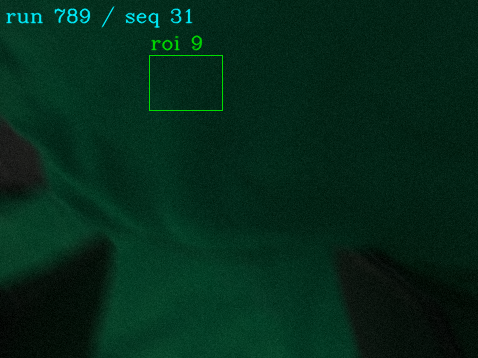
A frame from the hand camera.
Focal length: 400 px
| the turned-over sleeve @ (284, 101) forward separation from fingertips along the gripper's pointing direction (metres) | 0.024 |
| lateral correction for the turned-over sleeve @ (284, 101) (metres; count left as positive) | -0.020 |
